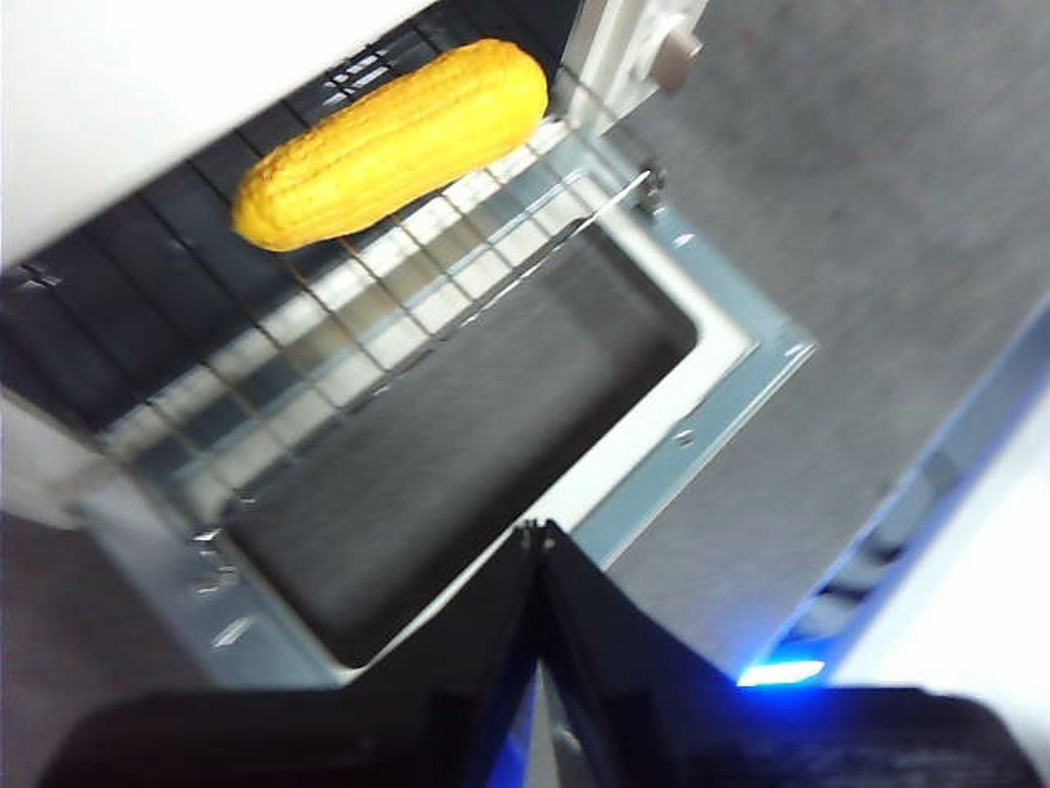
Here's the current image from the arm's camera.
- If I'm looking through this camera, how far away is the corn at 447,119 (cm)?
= 29.2
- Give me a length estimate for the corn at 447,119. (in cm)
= 13.8
